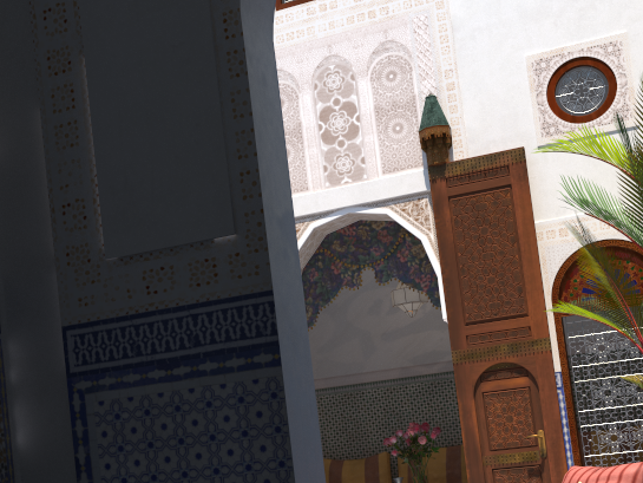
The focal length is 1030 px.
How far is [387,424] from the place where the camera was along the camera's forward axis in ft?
28.5

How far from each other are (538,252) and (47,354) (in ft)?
15.3

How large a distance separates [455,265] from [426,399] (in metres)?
2.60

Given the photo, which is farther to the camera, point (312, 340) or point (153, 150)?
point (312, 340)

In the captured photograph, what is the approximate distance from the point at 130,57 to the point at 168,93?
0.11 m

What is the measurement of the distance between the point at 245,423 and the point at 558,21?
516 centimetres

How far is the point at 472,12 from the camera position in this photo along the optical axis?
21.6 ft

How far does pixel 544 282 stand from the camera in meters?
6.19

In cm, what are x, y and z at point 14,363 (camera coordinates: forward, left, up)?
(191, 58, -23)

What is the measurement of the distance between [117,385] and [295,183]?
5.00 meters

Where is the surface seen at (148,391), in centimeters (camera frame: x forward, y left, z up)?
(180, 31, -26)

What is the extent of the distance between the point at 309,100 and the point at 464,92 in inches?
38.9

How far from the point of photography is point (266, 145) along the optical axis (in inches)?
66.3

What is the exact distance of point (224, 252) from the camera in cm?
179

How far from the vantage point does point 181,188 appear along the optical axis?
183cm

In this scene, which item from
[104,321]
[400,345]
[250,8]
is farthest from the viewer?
[400,345]

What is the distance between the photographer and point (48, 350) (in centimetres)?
189

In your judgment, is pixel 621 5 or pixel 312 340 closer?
pixel 621 5

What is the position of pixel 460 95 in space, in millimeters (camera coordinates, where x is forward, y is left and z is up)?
(6526, -837, 873)

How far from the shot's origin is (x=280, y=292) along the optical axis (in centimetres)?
162

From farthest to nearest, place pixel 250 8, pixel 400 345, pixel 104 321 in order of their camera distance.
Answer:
1. pixel 400 345
2. pixel 104 321
3. pixel 250 8

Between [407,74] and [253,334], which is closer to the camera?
[253,334]

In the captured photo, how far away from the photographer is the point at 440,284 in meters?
6.38
